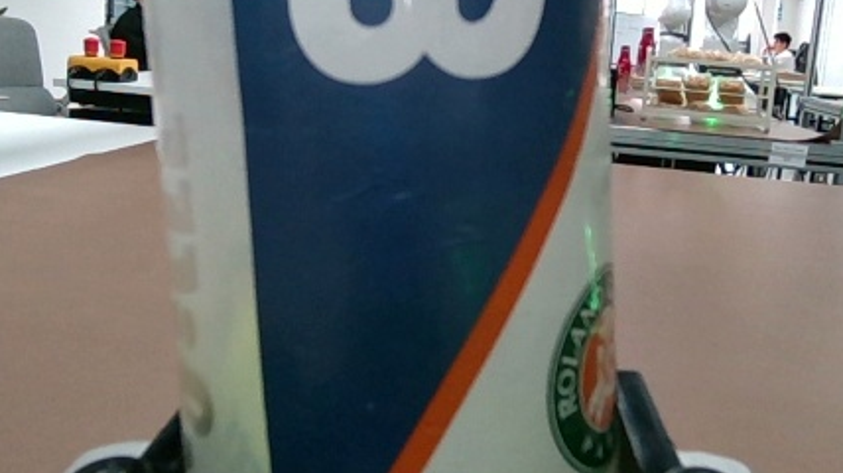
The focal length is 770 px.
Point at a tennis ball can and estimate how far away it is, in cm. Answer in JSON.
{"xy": [369, 148], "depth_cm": 8.8}
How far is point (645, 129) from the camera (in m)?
1.78
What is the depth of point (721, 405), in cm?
38.8
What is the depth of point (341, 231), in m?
0.09
